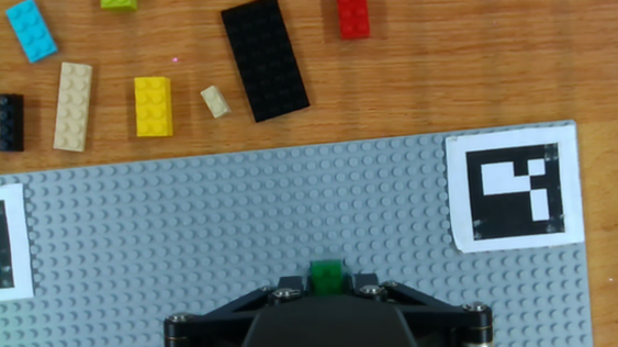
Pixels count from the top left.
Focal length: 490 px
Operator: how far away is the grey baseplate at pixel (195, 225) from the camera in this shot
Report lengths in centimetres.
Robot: 28.0 centimeters
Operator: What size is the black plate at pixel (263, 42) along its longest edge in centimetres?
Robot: 6.4 centimeters
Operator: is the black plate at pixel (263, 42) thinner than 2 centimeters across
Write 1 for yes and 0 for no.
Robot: 0
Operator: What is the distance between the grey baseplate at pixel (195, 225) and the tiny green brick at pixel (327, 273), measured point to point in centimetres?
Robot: 7.9 centimeters
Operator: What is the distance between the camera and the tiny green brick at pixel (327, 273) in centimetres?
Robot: 26.7 centimeters
